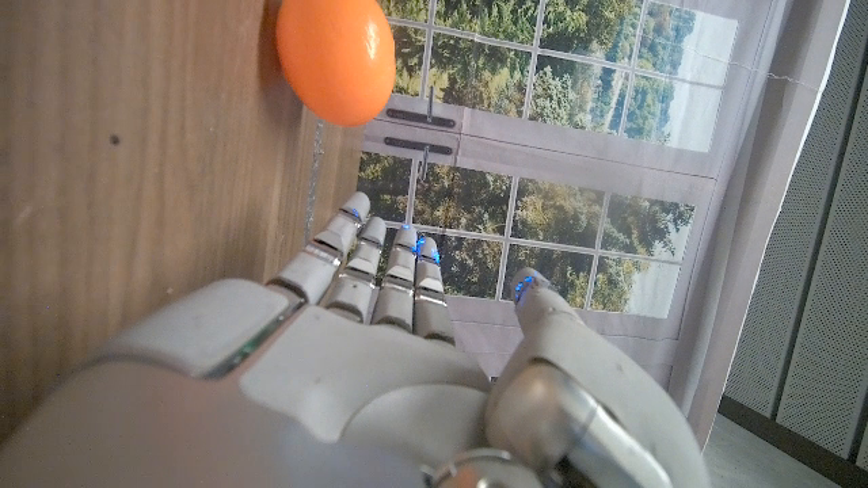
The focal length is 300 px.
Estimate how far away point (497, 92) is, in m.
0.579
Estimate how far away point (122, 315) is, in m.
0.112
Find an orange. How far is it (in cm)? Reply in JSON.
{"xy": [334, 57], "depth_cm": 17.9}
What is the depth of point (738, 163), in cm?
64.5
